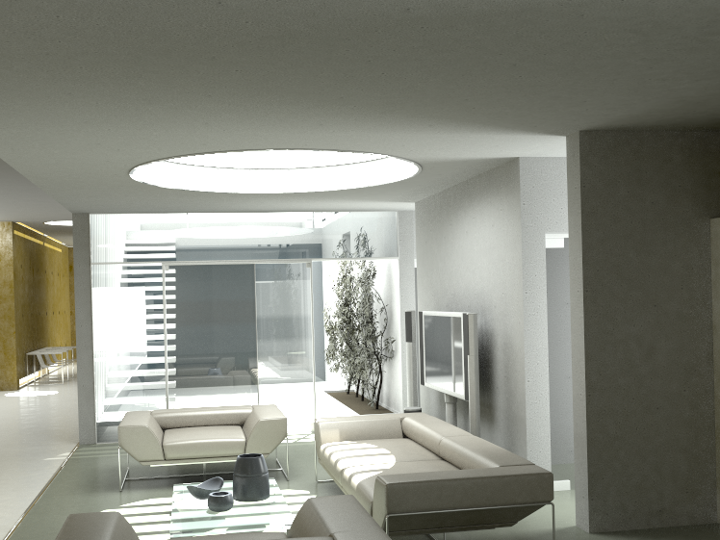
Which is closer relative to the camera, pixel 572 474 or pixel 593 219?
pixel 593 219

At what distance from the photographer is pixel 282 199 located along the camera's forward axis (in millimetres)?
9205

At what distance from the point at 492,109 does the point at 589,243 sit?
1.30 m

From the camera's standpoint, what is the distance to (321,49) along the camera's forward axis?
3.73 metres

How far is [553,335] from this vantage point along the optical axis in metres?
6.99

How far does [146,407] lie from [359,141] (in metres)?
5.40

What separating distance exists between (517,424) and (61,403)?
9.49 m

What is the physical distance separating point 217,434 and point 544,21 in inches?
207

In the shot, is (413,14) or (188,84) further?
(188,84)

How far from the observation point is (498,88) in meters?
4.52

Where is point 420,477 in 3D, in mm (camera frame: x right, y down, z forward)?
(346, 1198, 4878)

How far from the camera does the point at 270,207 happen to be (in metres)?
9.93

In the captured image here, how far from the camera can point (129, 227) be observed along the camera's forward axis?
10.0 m

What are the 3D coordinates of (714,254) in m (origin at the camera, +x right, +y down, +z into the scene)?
(2.43, -0.10, 5.90)

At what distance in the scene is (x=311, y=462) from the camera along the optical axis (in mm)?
8404

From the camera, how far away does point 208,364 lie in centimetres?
1012

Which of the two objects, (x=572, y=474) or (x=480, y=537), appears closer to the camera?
(x=480, y=537)

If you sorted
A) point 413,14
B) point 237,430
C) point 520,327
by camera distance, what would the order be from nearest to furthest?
1. point 413,14
2. point 520,327
3. point 237,430

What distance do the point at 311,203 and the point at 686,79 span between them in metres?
5.65

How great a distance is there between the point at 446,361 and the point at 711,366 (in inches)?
105

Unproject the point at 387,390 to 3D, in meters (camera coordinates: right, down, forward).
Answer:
(0.37, 1.62, 11.43)

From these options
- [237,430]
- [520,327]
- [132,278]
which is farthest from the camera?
[132,278]

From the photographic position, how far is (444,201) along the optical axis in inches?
345
